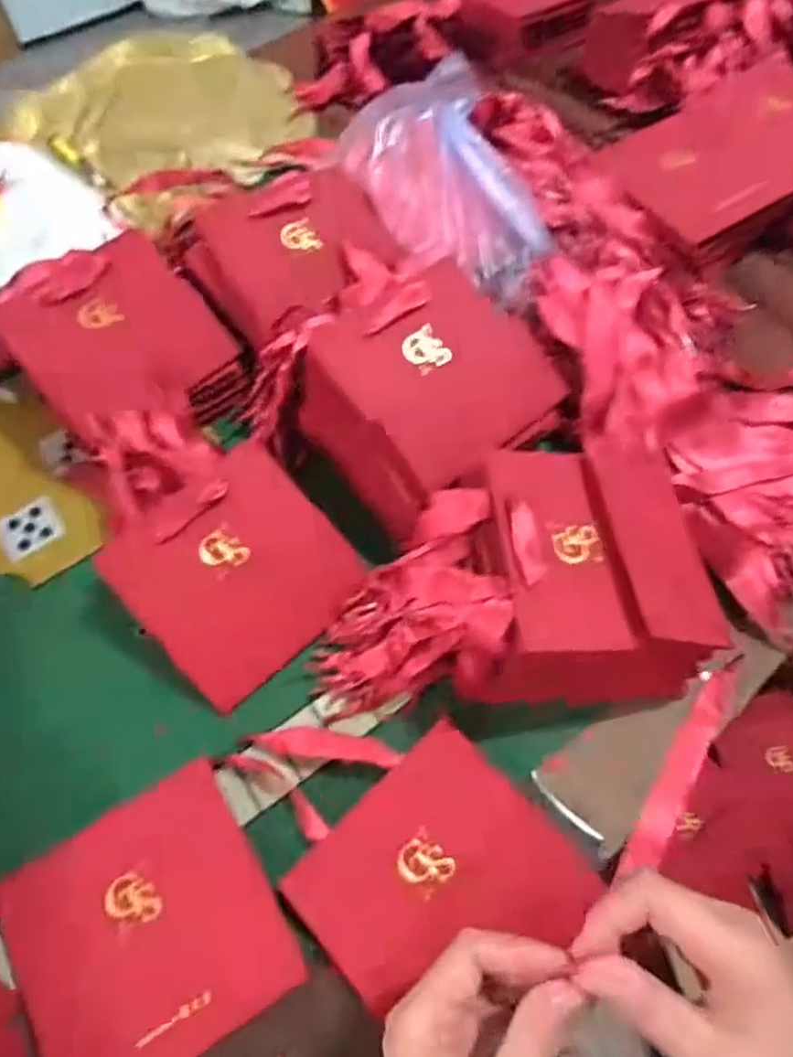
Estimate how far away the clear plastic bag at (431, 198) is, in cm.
58.2
